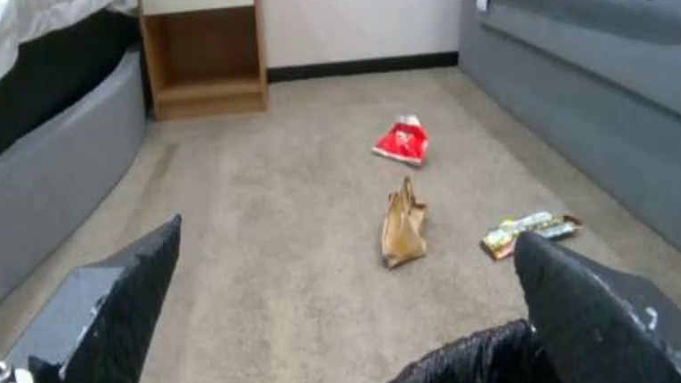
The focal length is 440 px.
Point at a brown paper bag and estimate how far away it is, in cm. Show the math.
Location: (404, 246)
Opposite edges: (403, 263), (405, 178)
Size in the image = √((405 − 403)² + (263 − 178)²) = 85 px
Actual size ≈ 16.5 cm
Depth = focal length × actual size / size in the image = 440 × 16.5 / 85 = 85.4 cm
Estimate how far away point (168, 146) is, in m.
1.37
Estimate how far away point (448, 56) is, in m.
1.90
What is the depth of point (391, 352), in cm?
66.7
